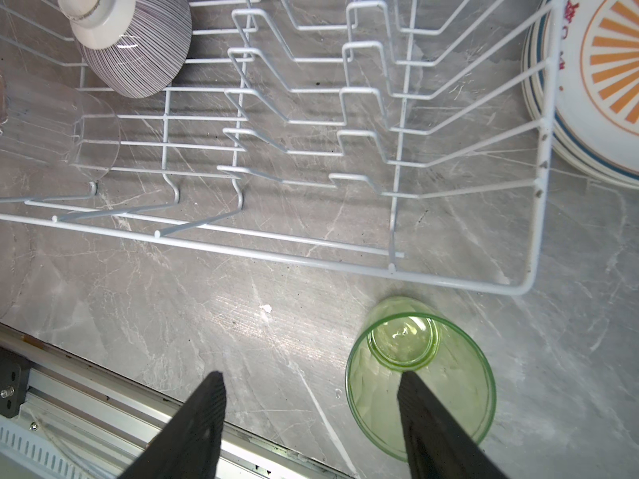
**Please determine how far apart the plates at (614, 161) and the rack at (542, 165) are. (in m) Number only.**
0.117

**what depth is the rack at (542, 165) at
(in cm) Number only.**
12.1

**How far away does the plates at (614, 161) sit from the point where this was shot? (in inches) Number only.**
7.1

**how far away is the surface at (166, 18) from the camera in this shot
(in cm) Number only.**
22.7

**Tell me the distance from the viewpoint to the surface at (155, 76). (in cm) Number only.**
24.3

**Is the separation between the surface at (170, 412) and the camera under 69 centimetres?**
Yes

